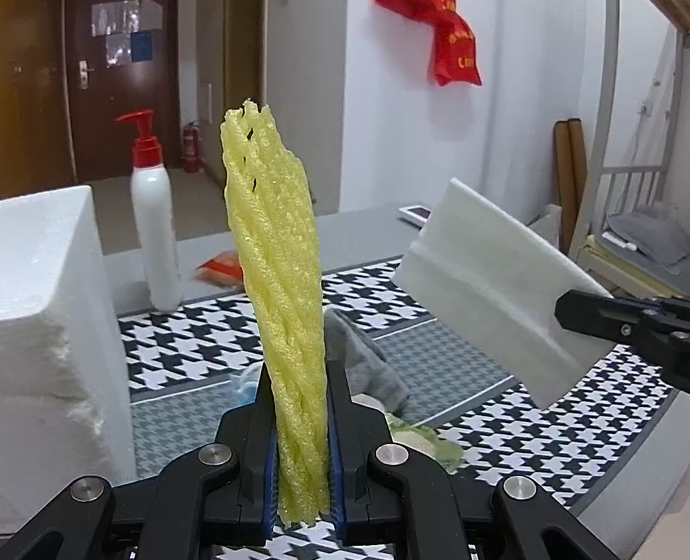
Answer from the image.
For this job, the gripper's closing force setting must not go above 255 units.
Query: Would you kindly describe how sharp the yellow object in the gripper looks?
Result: It looks mostly sharp, with its ridged surface clearly visible.
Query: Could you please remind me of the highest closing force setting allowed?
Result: 255 units
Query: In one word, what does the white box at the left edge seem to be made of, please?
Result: Styrofoam
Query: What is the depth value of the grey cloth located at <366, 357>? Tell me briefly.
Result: Approximately 0.284 m.
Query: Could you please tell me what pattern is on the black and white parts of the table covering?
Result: Houndstooth check
